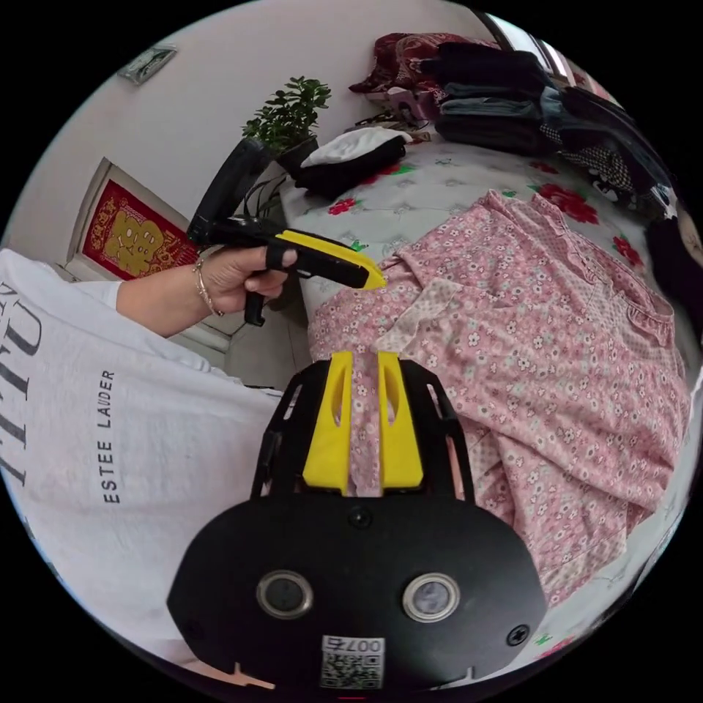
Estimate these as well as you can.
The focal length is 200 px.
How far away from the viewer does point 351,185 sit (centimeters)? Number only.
44.7
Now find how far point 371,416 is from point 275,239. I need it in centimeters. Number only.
19.4
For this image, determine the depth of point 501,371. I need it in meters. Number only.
0.173
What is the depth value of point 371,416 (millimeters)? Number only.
215
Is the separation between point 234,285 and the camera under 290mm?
Yes.
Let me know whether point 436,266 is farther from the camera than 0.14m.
Yes.
